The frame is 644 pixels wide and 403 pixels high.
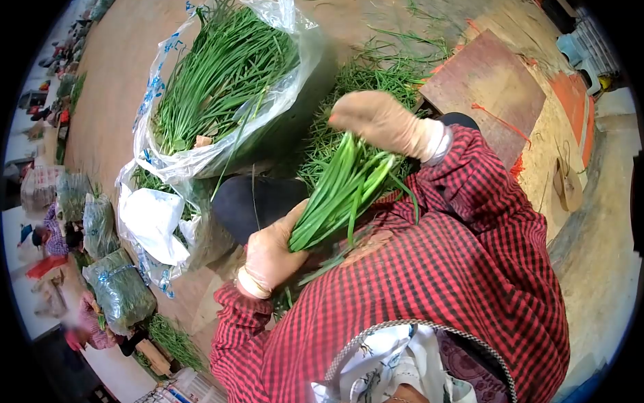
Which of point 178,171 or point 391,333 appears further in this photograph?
point 178,171

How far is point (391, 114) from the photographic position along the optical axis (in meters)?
0.229

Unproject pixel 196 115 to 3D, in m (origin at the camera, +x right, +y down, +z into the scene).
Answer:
(-0.297, -0.203, 0.404)

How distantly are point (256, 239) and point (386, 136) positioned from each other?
0.230 metres

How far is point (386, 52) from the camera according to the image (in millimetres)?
680

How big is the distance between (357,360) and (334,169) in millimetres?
237

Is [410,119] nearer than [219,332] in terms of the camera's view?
Yes

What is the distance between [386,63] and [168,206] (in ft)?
3.004

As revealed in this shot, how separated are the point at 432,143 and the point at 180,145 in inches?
20.21

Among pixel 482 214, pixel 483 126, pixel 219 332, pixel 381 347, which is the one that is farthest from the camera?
pixel 483 126

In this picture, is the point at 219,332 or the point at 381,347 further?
the point at 219,332

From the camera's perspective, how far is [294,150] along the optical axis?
0.668 meters

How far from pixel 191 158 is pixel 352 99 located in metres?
0.363

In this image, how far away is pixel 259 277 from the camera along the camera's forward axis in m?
0.278

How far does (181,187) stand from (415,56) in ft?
3.190

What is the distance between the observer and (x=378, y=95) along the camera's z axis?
0.768ft

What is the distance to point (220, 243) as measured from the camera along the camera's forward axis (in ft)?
2.454

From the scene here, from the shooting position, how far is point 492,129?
0.385 metres

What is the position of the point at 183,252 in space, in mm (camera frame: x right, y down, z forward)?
(-389, 140, 485)

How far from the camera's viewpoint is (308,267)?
0.405m

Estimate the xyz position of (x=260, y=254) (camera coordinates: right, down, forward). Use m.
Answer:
(-0.089, 0.077, 0.289)

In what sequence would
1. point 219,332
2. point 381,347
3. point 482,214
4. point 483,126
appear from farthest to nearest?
point 483,126 > point 219,332 > point 482,214 > point 381,347

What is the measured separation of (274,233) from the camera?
0.962ft
